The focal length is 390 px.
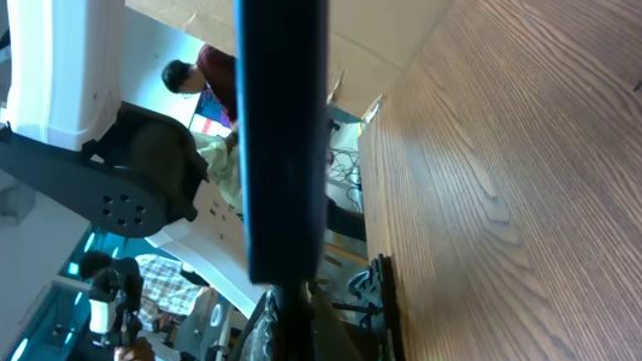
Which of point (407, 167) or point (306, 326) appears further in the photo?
point (407, 167)

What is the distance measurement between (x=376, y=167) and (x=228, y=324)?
116.3 cm

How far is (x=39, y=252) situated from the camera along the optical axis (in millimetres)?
4426

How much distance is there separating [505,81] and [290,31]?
1.722 feet

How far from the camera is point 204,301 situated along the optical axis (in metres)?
1.95

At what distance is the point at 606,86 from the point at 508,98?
122 mm

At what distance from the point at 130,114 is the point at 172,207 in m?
0.09

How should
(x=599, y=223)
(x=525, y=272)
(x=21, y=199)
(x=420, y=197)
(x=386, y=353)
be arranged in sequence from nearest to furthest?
(x=599, y=223)
(x=525, y=272)
(x=386, y=353)
(x=420, y=197)
(x=21, y=199)

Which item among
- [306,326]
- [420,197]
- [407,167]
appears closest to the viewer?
[306,326]

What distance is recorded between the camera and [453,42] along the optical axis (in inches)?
26.25

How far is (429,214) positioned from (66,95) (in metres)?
0.44

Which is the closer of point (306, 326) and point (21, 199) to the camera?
point (306, 326)

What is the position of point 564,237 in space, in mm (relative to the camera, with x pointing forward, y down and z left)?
(351, 50, -214)

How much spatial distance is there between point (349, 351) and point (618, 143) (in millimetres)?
374

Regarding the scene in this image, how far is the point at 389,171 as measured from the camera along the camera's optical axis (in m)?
0.70

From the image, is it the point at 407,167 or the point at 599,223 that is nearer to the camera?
the point at 599,223

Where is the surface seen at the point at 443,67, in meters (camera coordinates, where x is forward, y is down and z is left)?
(0.664, -0.191, -0.208)

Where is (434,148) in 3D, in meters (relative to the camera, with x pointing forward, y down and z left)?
(0.596, -0.049, -0.170)

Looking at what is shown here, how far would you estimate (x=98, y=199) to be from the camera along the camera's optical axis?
32.6 centimetres

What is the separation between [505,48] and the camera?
0.53 m

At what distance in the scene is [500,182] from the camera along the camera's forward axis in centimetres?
44.6

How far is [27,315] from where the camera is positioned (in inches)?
163.13

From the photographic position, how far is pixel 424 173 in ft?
1.95
